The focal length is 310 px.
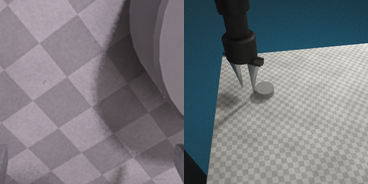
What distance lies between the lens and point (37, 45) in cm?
8.4

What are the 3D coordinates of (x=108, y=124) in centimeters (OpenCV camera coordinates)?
(0.5, 1.0, 10.0)

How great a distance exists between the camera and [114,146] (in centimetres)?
10.4

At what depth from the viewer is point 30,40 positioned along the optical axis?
0.083 metres

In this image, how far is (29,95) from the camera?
91 millimetres

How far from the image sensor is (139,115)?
99mm

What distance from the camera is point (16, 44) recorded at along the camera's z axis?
8.3cm

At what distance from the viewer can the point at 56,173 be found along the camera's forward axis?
10.7 centimetres

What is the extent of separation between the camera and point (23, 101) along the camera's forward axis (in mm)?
92

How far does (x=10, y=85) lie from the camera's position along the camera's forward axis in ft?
0.292
